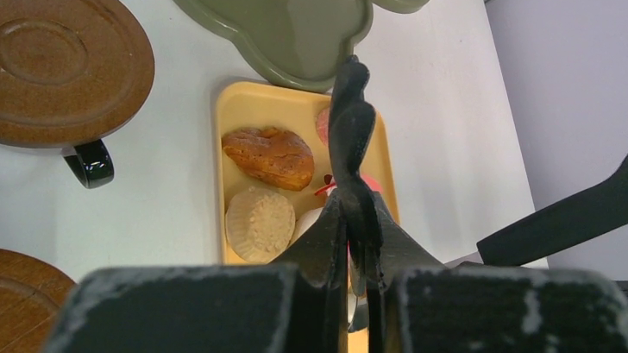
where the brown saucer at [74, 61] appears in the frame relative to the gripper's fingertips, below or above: above
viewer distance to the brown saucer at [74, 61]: 0.21 m
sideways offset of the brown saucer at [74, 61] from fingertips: 0.16 m left
